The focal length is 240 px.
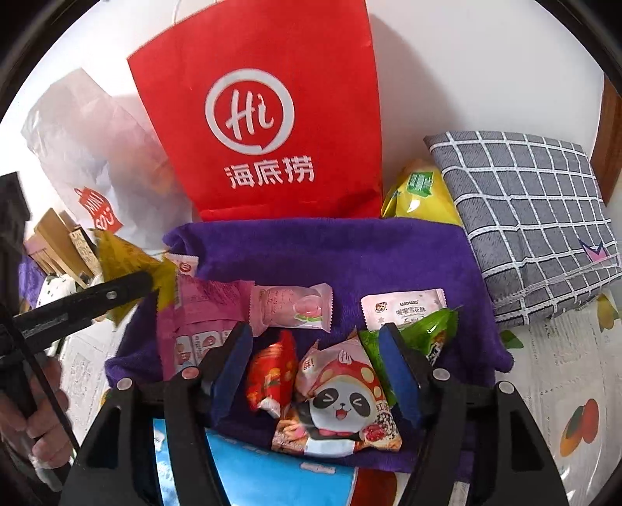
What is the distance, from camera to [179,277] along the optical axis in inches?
6.49

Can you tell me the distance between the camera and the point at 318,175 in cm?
21.6

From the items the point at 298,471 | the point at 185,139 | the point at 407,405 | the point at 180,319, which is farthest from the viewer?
the point at 185,139

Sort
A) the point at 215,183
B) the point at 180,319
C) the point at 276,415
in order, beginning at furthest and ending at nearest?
the point at 215,183, the point at 180,319, the point at 276,415

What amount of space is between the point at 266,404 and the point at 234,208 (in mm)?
215

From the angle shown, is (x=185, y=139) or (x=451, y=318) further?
(x=185, y=139)

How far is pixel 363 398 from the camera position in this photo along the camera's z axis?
0.389 feet

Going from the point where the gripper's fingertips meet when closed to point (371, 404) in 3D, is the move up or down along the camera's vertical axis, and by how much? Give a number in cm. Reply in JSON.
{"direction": "down", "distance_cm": 4.3}

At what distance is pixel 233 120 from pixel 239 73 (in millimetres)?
46

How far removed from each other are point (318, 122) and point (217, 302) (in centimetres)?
16.7

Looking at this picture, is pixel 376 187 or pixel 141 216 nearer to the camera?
pixel 376 187

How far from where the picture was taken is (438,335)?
122mm

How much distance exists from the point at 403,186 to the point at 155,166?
306 millimetres

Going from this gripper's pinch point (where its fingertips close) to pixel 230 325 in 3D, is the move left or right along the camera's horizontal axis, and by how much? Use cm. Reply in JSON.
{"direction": "left", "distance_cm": 6.6}

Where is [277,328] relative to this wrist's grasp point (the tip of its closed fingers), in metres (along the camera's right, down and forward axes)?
(-0.035, 0.018, 0.071)

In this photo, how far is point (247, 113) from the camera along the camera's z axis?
17.1 cm

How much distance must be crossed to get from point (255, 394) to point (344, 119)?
8.48 inches

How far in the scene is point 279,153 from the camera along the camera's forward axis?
0.201m

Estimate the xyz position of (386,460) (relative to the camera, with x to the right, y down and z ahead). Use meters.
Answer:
(0.041, 0.115, 0.102)

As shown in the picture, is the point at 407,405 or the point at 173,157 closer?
the point at 407,405

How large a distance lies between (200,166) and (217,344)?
0.184 meters

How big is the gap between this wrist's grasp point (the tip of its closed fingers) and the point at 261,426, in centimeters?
8.7

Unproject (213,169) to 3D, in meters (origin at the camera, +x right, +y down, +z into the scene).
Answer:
(-0.109, -0.101, 0.221)

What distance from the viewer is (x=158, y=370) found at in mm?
181

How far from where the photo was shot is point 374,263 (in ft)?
0.762

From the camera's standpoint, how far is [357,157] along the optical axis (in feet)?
0.649

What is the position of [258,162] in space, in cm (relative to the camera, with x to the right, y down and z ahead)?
(-5.6, -9.9, 21.2)
